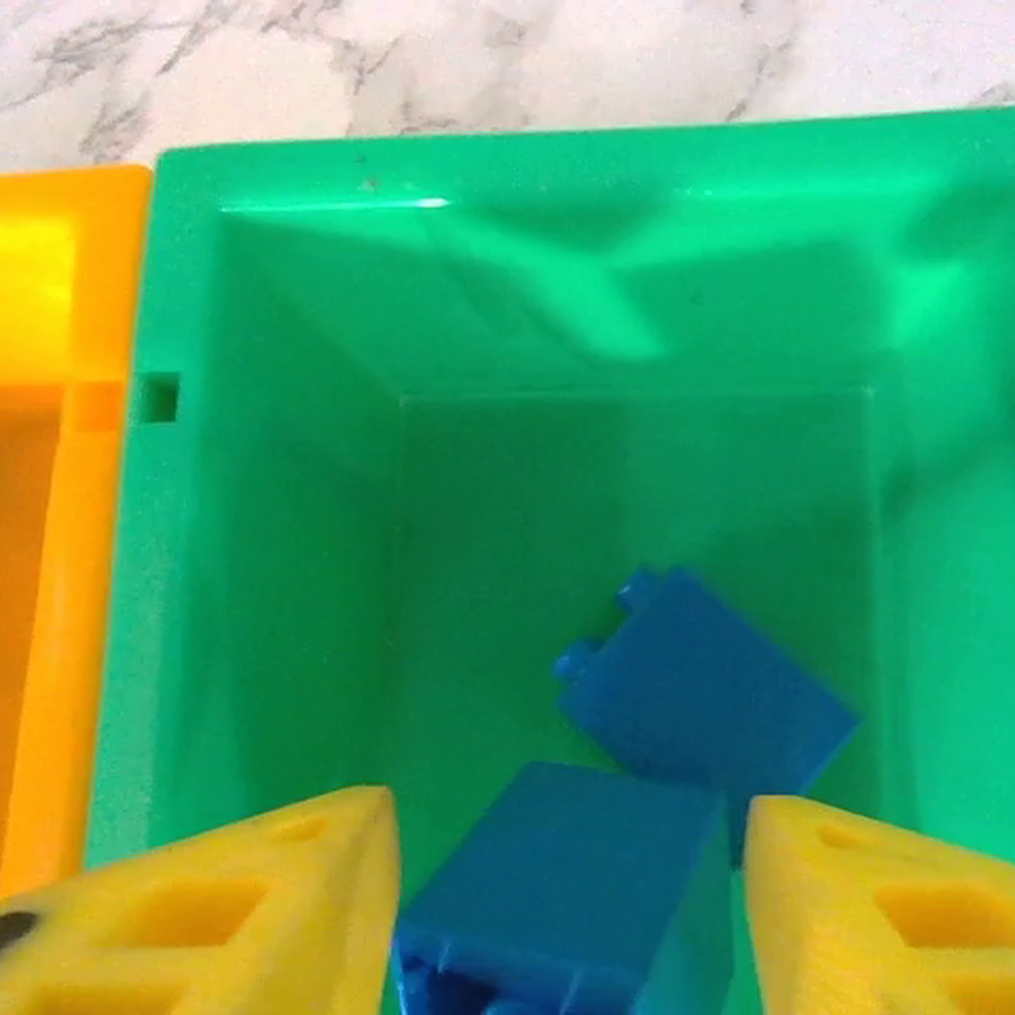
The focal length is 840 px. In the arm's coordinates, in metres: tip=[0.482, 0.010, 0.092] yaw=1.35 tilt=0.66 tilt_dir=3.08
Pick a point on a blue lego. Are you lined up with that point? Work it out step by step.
Blue lego: pixel (569, 891)
Going straight down, the gripper lands at: (586, 821)
Error right in the image ≈ -0.001 m
Error up in the image ≈ -0.006 m
Image right, in the arm's axes = (cos(yaw), sin(yaw)) = (cos(1.35), sin(1.35)) = (0.219, 0.976)
Image up, in the arm's axes = (-sin(yaw), cos(yaw)) = (-0.976, 0.219)
Move = error right * image right + error up * image up = -0.001 * (0.219, 0.976) + (-0.006) * (-0.976, 0.219) = (0.006, -0.002) m
Target = tip + move = (0.482, 0.010) + (0.006, -0.002) = (0.488, 0.008) m
Distance to move = sqrt(0.006^2 + (-0.002)^2) = 0.006 m
Lined up (within 0.02 m)? 0.006 < 0.02, so yes
